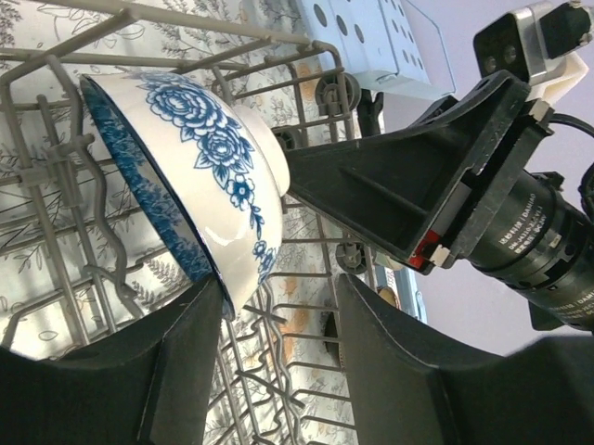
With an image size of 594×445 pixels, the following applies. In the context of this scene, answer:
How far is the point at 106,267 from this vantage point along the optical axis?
209 mm

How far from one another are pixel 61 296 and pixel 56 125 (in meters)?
0.084

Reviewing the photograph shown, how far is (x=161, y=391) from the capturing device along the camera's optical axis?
0.233ft

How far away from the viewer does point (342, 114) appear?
267mm

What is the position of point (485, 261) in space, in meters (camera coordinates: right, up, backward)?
(0.099, -0.021, -0.211)

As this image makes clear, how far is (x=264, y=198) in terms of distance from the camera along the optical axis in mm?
151

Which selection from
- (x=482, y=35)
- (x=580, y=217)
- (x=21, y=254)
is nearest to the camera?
(x=21, y=254)

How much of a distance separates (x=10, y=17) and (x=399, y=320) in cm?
21.0

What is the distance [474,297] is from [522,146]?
23.91 inches

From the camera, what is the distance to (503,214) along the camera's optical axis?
0.194 metres

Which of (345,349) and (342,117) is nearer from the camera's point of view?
(345,349)

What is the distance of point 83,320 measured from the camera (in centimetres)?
19.7

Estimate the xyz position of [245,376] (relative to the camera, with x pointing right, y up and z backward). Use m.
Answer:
(-0.039, -0.116, -0.296)

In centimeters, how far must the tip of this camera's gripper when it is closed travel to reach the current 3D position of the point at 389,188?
7.6

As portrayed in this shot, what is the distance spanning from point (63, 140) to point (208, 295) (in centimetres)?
13.4

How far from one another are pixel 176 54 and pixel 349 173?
0.155 metres

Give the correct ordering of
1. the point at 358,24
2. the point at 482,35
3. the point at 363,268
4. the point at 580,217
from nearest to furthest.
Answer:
1. the point at 580,217
2. the point at 482,35
3. the point at 363,268
4. the point at 358,24

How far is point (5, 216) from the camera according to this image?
0.563 feet

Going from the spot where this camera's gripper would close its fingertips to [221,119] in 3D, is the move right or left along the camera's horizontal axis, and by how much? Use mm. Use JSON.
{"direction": "left", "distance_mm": 23}

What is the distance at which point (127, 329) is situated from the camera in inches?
3.55

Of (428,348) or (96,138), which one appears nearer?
(428,348)

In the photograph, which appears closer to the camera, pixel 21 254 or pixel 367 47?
pixel 21 254

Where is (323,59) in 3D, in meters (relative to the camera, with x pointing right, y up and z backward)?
(0.019, 0.121, -0.298)

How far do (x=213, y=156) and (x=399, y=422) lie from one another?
0.103 meters

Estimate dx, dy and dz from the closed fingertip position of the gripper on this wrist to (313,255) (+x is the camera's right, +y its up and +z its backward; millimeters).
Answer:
(22, -14, -265)

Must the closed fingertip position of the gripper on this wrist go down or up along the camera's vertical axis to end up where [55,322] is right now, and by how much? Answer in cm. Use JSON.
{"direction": "down", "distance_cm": 2.8}

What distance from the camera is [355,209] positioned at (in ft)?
0.635
